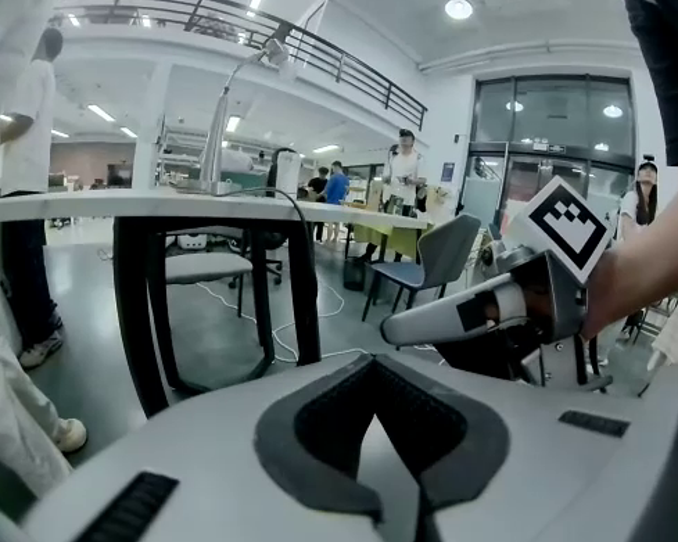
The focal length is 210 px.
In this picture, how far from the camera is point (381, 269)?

45.9 inches

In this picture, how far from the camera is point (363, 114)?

124.8 inches

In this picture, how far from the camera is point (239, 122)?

144.7 inches

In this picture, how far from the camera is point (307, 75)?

93.5 inches

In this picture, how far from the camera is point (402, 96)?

144.1 inches

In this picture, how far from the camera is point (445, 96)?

141.8 inches

